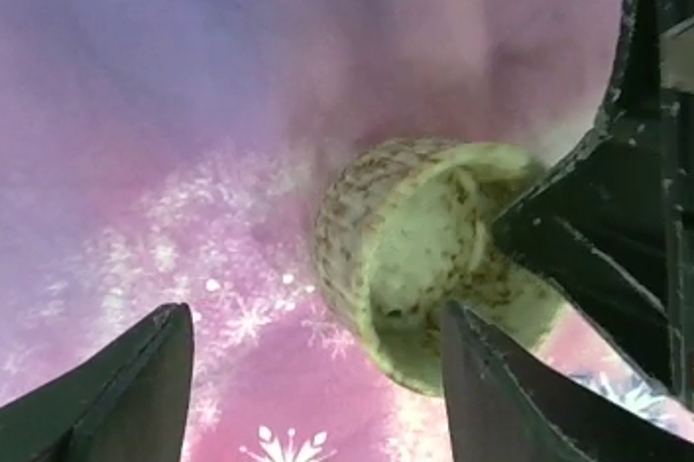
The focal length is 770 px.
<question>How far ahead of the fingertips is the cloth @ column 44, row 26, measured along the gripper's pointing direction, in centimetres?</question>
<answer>8.9cm</answer>
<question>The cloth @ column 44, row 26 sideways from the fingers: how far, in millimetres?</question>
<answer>72mm to the left</answer>
